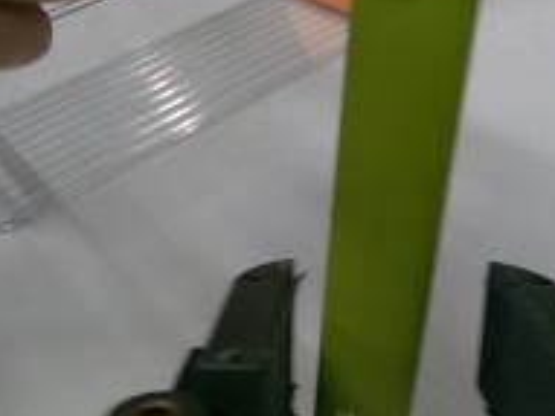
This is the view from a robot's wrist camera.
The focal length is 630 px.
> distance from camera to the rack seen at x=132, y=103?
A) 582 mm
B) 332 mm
B)
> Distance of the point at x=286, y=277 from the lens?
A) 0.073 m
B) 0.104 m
B)
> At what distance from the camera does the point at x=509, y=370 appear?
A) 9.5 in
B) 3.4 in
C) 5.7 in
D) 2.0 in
B)
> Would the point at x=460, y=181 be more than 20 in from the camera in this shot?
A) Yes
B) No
B)
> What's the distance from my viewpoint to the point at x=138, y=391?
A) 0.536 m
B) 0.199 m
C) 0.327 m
B)
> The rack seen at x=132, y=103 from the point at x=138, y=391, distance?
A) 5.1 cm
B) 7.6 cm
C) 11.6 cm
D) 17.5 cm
D)
